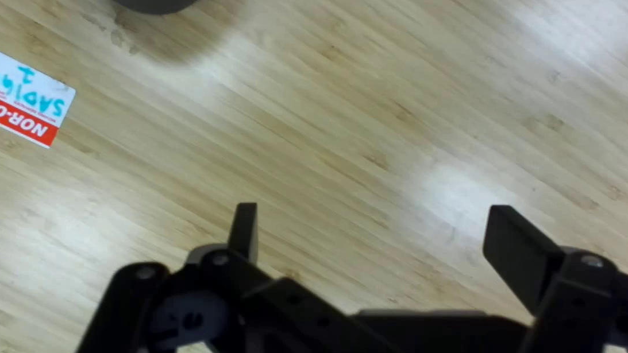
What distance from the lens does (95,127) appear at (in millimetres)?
239

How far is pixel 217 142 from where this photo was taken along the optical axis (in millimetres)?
250

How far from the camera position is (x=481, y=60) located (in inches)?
10.36

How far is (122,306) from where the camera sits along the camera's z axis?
94 millimetres

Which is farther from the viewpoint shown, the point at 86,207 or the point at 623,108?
the point at 623,108

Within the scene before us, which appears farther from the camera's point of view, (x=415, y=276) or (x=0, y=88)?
(x=415, y=276)

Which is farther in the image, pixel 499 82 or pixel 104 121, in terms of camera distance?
pixel 499 82

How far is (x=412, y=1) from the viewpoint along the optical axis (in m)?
0.251

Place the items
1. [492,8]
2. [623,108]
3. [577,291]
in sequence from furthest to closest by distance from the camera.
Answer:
[623,108], [492,8], [577,291]

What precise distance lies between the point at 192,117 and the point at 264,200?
0.217 feet

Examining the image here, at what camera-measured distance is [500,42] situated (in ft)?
0.862

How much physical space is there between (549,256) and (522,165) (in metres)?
0.168

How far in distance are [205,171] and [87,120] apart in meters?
0.073

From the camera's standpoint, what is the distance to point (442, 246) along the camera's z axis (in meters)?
0.282

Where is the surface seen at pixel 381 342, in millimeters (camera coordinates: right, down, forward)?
(12, 30, 77)

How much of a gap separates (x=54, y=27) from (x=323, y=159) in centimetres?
17.0

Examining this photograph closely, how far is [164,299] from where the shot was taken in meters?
0.102

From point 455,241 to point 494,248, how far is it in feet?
0.426

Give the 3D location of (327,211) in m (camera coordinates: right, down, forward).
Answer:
(0.008, 0.022, 0.267)

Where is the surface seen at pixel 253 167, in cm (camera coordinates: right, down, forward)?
(-3.7, -0.5, 25.6)

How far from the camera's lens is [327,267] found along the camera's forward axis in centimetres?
27.4

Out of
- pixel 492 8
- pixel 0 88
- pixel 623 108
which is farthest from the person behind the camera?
pixel 623 108

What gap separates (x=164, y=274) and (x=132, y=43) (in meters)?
0.176
